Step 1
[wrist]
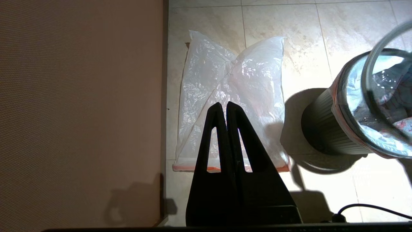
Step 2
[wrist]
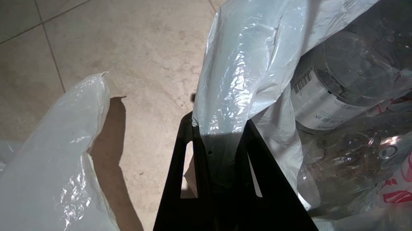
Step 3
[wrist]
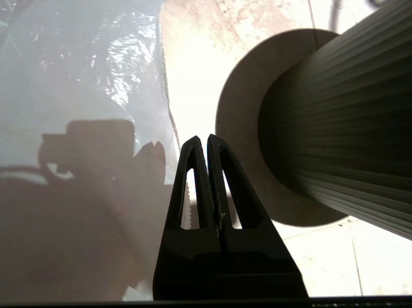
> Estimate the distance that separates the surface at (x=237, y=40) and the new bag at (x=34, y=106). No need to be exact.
Approximately 270 millimeters.
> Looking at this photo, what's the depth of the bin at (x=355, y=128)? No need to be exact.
Approximately 211 millimeters.
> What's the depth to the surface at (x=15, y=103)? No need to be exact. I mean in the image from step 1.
Approximately 189 millimeters.
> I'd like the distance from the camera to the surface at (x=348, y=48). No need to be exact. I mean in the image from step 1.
Approximately 857 millimeters.
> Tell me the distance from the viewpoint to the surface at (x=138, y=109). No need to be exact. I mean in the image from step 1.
Approximately 489 millimeters.
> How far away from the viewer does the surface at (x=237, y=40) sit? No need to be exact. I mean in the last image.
Approximately 388 millimeters.
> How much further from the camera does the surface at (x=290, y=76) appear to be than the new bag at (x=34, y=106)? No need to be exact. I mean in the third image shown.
Approximately 87 millimeters.
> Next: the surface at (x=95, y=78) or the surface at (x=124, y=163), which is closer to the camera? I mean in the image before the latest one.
The surface at (x=95, y=78).
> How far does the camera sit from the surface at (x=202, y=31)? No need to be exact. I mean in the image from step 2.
Approximately 495 millimeters.
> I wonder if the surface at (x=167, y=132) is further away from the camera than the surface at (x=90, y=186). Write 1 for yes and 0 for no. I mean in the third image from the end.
1
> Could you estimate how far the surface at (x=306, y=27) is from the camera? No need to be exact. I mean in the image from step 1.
Approximately 892 millimeters.
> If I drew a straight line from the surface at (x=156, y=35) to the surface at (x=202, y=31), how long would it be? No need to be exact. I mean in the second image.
Approximately 87 millimeters.
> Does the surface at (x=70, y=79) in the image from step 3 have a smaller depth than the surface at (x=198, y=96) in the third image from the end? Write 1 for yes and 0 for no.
1
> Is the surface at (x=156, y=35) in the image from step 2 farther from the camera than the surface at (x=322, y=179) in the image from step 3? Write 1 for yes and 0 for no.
1
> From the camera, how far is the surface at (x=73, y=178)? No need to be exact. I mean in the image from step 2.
Approximately 295 millimeters.
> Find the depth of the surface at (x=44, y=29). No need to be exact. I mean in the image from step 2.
Approximately 542 millimeters.
